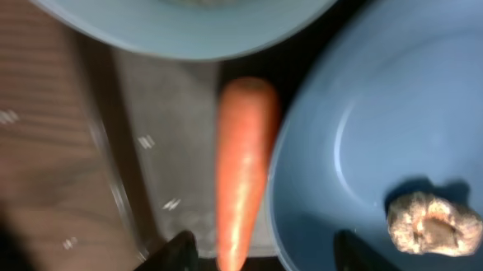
1. In the wrist camera image, what side-to-side and up-down translation aligns the tool tip with the light blue cup at (166, 28)? In cm, please. Tell me briefly.
Jog 3.2 cm to the left and 6.9 cm up.
2. How far past the fingertips, in the pointing direction, is the light blue cup at (166, 28)? In cm, please. Tell me briefly.
Roughly 2.5 cm ahead of the tips.
